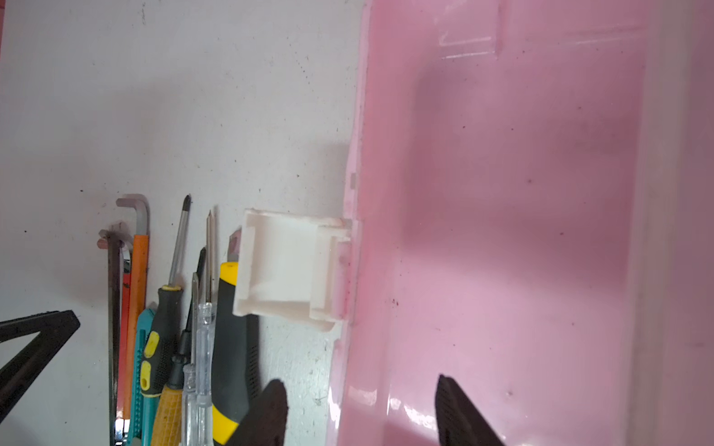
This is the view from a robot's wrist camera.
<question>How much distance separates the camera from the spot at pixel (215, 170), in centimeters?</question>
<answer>That's 25.9 centimeters.</answer>
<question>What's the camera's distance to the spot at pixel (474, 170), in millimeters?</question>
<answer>Approximately 176 millimeters.</answer>
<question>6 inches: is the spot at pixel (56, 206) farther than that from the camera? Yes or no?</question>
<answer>Yes</answer>
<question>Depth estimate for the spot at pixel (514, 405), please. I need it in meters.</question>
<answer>I'd estimate 0.164 meters.</answer>
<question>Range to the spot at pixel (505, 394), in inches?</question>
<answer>About 6.5 inches.</answer>
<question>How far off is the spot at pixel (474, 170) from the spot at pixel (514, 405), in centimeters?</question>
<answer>Estimated: 12.2 centimeters.</answer>
